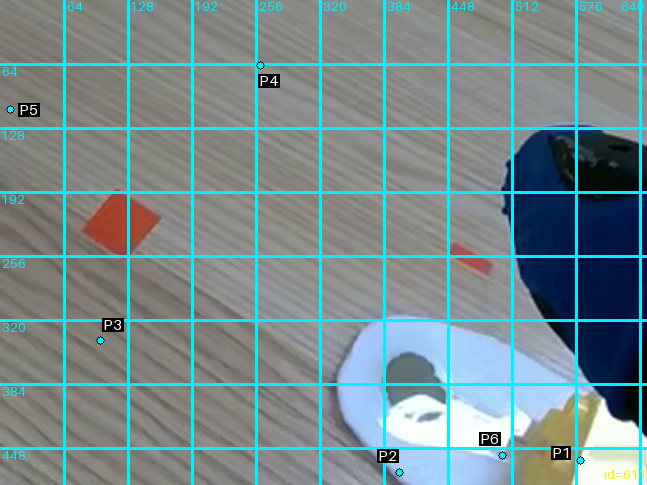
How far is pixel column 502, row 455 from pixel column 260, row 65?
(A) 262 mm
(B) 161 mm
(B) 161 mm
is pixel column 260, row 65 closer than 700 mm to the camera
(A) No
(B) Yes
(B) Yes
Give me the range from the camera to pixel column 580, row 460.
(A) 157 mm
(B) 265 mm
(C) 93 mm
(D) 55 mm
(B) 265 mm
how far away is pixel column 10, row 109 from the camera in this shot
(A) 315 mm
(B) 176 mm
(A) 315 mm
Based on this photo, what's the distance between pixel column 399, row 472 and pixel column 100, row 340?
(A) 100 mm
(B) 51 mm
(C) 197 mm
(A) 100 mm
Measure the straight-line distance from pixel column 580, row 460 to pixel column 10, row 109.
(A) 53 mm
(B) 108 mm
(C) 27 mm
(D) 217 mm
(D) 217 mm
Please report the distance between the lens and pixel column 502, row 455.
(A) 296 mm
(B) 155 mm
(A) 296 mm
